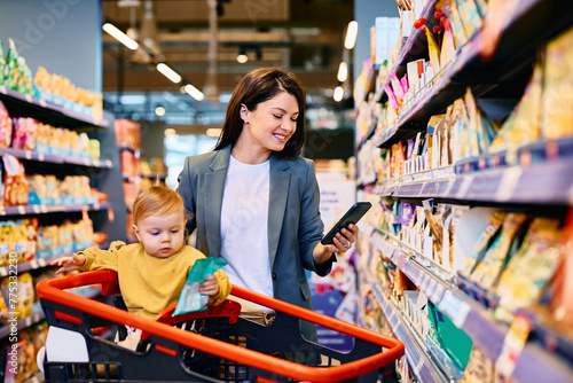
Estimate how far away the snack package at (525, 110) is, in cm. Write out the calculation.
Edge pixels: (540, 65), (492, 151)
Physical size ~ 20.5 cm
Apparent size = sqrt((540 - 492)**2 + (151 - 65)**2) = 98 px
Focal length ~ 510 px
Depth = focal length * physical size / apparent size = 510 * 20.5 / 98 = 106.7 cm
